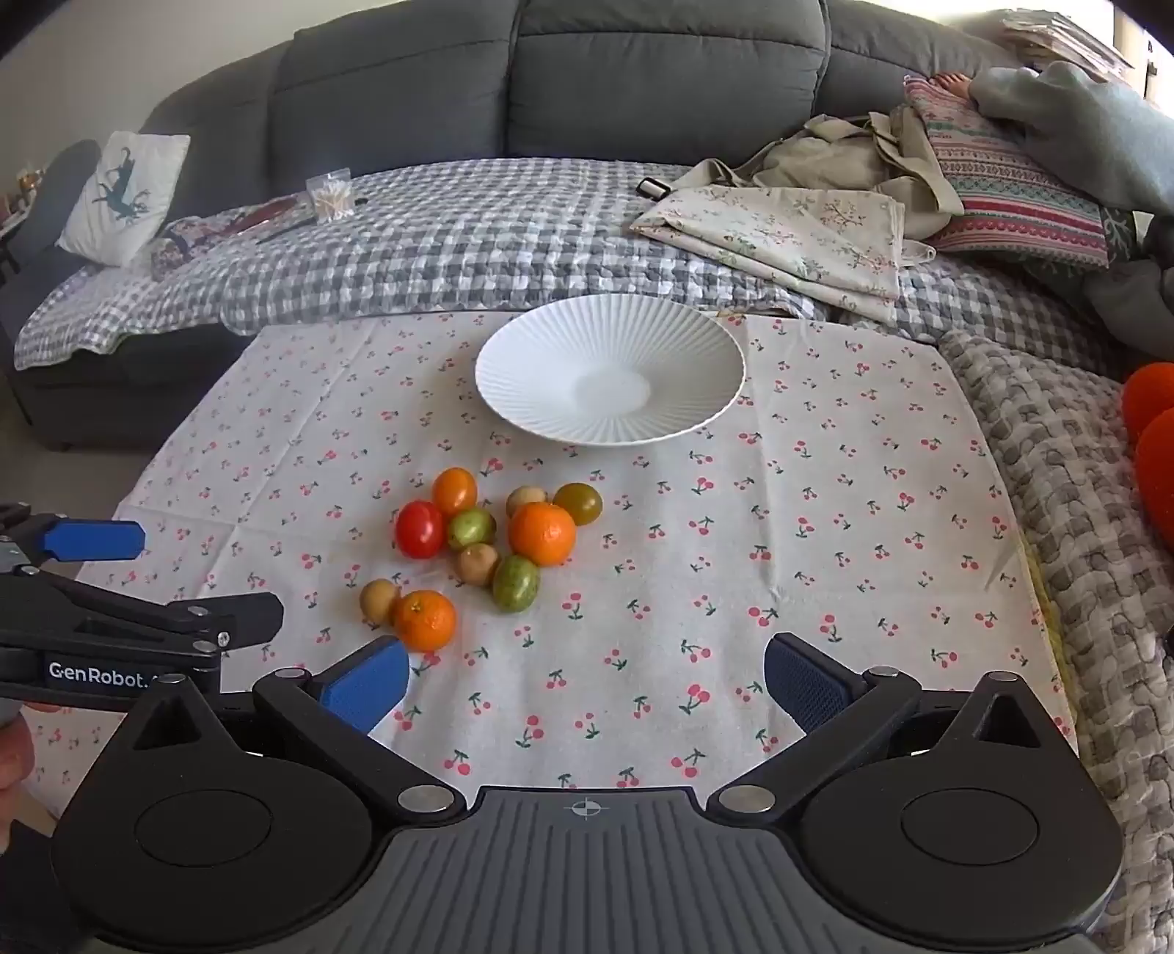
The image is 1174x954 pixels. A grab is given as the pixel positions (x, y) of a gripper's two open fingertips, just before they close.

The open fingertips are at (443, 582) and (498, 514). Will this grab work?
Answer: Yes

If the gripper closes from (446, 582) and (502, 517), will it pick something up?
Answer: Yes

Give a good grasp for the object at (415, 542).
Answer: [[464, 594], [495, 487]]

